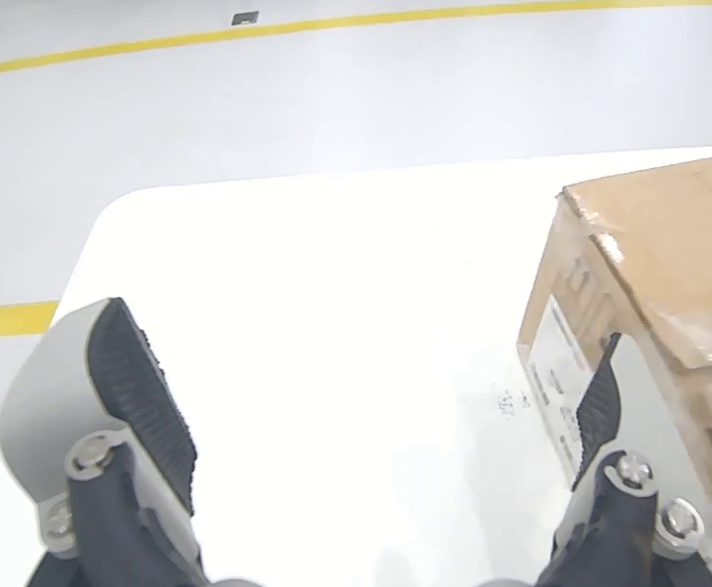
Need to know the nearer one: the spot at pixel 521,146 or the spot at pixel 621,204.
spot at pixel 621,204

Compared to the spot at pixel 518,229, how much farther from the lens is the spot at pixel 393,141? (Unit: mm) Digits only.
1095

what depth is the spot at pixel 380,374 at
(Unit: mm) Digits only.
374

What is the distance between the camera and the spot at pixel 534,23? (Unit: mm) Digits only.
1930

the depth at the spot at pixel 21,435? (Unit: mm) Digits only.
89

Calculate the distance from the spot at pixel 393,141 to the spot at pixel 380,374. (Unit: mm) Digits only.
1304

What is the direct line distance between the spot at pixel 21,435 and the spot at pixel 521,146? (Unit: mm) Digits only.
1593

